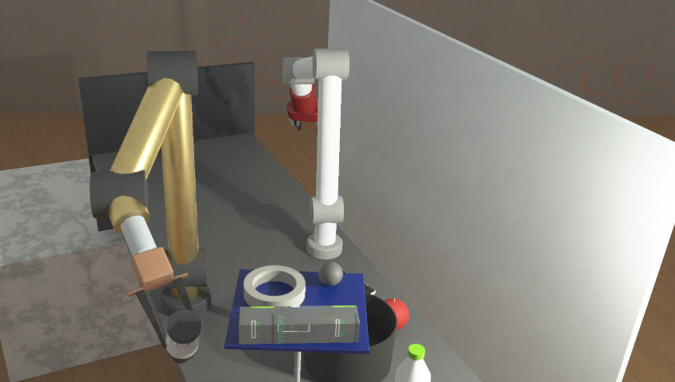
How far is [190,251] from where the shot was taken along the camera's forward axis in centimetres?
156.0

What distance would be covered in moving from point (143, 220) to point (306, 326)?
41.2cm

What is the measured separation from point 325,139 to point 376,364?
59.5 centimetres

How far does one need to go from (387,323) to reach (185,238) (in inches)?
19.32

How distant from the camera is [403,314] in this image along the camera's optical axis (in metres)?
1.579

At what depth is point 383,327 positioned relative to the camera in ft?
5.062

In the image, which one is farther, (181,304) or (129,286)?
(129,286)

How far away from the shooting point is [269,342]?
1080mm

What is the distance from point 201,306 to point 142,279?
1.384 feet

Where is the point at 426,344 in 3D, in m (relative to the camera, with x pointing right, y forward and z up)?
(0.204, 1.573, -0.354)

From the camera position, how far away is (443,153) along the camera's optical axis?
2013 millimetres

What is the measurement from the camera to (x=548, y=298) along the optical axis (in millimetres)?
1705

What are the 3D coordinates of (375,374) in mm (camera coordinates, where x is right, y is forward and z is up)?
(79, 1432, -384)

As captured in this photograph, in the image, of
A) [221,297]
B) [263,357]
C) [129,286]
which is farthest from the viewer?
[129,286]

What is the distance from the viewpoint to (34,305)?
2.391 meters

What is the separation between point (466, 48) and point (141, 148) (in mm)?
935

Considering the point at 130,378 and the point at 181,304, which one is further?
the point at 130,378

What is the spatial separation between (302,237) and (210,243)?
25.9cm

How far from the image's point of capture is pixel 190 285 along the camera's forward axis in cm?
158.8

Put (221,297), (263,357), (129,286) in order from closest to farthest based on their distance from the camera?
(263,357)
(221,297)
(129,286)

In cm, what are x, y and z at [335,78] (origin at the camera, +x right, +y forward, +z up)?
(-0.5, 168.6, 27.8)

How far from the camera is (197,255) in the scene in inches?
62.30
